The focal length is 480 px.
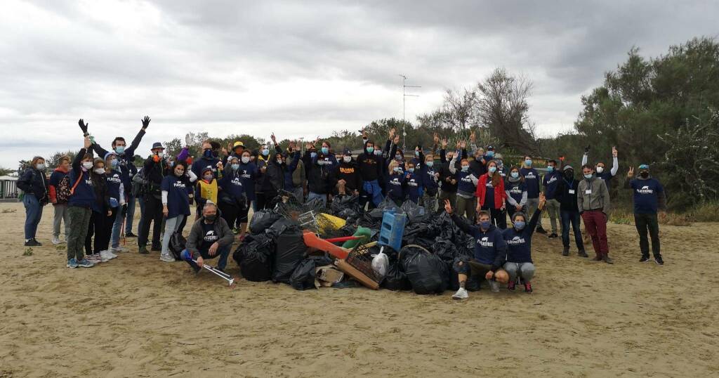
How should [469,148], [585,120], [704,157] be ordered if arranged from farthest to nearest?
[469,148] > [585,120] > [704,157]

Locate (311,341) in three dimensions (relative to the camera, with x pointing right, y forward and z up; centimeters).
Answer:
(-47, 471, -148)

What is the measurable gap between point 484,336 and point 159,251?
6440mm

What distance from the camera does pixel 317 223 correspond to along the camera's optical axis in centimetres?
834

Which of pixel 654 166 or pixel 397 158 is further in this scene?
pixel 654 166

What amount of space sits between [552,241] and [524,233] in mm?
4789

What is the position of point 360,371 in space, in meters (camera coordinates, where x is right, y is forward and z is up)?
(0.01, 4.04, -1.52)

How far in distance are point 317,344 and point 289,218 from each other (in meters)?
4.04

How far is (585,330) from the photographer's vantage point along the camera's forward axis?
5254 mm

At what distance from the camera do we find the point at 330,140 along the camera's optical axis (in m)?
41.7

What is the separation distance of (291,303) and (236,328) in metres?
1.07

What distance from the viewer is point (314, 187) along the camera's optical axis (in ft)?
34.7

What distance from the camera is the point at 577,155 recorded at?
2111 cm

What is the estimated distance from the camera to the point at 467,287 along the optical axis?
22.5 feet

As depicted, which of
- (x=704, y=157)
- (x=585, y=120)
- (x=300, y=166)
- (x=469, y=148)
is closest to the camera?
(x=300, y=166)

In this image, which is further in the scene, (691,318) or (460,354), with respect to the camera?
(691,318)

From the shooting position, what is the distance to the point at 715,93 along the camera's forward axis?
19.6 meters

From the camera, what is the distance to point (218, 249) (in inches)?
294

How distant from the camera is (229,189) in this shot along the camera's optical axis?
9039 mm

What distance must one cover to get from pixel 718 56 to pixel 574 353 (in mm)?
23140

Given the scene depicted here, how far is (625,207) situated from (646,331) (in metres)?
14.8

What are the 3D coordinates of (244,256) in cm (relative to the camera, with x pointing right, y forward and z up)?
(-174, 736, -103)

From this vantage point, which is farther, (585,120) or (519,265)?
(585,120)
